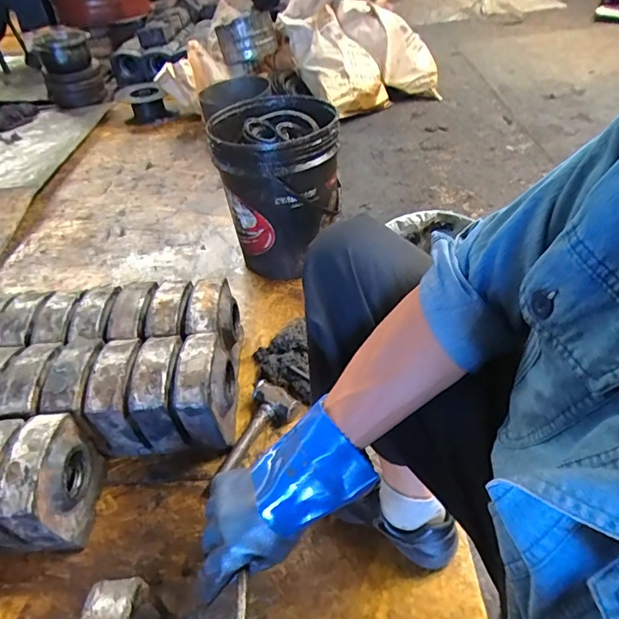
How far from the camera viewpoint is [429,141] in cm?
190.1

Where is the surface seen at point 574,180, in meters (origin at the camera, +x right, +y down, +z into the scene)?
(0.186, -0.091, 0.325)

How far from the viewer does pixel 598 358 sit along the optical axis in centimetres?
27.3

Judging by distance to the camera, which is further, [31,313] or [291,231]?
[291,231]

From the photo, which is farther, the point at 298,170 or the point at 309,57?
the point at 309,57

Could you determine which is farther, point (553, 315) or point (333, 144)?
point (333, 144)

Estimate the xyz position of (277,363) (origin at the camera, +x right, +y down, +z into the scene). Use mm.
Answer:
(-67, 114, 983)

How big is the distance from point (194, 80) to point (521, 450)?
2656mm

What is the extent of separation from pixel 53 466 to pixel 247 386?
1.302 feet

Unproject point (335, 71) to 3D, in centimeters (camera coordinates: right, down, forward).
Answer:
(12.3, -111.6, 216.9)

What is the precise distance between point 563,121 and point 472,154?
518 millimetres

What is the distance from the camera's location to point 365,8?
7.584 ft

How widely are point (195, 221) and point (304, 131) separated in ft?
1.793

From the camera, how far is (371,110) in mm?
2214

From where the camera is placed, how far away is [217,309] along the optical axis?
902mm

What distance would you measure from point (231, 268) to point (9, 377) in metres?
0.632

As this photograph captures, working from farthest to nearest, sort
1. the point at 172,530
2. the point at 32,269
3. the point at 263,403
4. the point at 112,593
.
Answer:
the point at 32,269 > the point at 263,403 > the point at 172,530 > the point at 112,593

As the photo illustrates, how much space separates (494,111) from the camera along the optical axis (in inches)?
81.83

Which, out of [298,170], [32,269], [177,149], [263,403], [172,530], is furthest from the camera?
[177,149]

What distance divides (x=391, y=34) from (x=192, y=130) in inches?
43.14

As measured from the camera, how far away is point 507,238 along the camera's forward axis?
364 millimetres

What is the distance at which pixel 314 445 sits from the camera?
17.87 inches

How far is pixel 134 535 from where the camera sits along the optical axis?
0.790m
